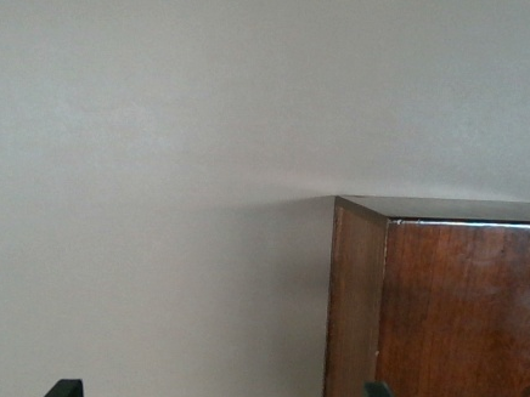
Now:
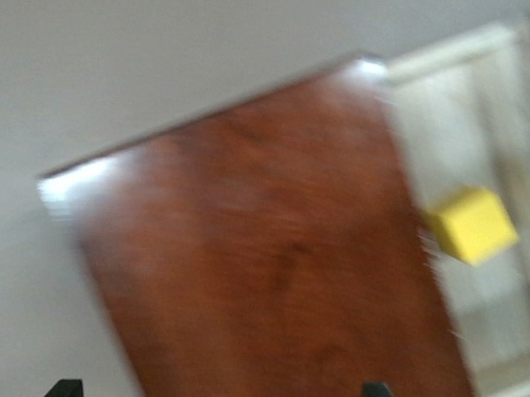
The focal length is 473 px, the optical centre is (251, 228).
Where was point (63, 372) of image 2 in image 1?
[199, 356]
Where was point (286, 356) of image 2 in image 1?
out of view
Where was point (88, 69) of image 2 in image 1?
[353, 102]
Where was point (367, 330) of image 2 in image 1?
out of view
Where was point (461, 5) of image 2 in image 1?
out of view
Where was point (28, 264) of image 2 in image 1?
[216, 247]
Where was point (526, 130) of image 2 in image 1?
out of view
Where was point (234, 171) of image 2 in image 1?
out of view
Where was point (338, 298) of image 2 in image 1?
out of view
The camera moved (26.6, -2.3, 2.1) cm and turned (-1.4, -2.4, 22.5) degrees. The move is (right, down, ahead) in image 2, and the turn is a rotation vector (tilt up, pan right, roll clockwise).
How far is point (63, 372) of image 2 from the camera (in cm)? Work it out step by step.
In image 1: (199, 356)
Lens distortion: small
Without the rotation = (199, 356) rotated by (1.4, 2.4, -22.5) degrees = (269, 350)
Shift in x = 269 - 63 = 206 px
Pixels from centre = 269 - 251 = 18 px
Depth = (focal length * move right - pixels from centre * move ahead) / shift = (473 * 26.6 - 18 * 2.1) / 206 = (12581.8 - 37.8) / 206 = 12544 / 206 = 60.9 cm
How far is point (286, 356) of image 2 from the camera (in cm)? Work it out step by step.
In image 1: out of view, so can't triangulate
Estimated depth ~ 38.1 cm
